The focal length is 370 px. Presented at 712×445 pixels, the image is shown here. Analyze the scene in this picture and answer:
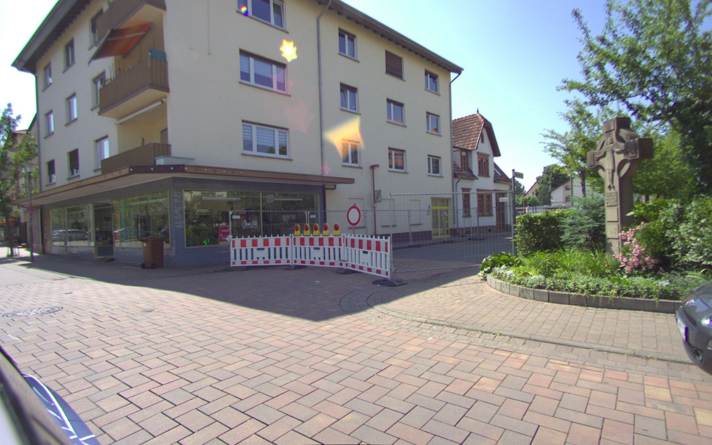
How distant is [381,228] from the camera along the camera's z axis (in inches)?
829

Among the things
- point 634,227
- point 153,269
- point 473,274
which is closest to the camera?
point 634,227

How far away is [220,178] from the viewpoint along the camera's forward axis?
14.1m

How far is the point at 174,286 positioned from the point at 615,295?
8.95 m

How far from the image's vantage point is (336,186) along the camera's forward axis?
61.4ft

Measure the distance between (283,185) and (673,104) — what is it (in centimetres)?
1330

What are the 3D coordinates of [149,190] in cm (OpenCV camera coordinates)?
(-762, -115, 1405)

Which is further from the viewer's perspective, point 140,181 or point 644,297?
point 140,181

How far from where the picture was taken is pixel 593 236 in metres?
7.47

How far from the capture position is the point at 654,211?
21.3 ft

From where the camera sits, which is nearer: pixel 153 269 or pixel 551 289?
pixel 551 289

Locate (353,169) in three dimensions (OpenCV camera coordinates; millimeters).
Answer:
(150, -2651, 19588)

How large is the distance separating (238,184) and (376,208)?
8436 millimetres

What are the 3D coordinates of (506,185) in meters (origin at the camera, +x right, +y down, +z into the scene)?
(14.30, -3.18, 33.86)

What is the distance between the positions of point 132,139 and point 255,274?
32.3 feet

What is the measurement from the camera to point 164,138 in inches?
631

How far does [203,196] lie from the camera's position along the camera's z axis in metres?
15.3

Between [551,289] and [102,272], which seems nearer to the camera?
[551,289]

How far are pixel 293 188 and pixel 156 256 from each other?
20.6 feet

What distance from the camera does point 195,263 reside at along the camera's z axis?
13.5 meters

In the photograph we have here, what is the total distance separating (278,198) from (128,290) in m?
9.87

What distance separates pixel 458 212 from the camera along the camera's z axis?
27094mm

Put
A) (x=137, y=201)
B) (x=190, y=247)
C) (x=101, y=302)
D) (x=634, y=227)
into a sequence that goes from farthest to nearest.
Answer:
(x=137, y=201)
(x=190, y=247)
(x=101, y=302)
(x=634, y=227)
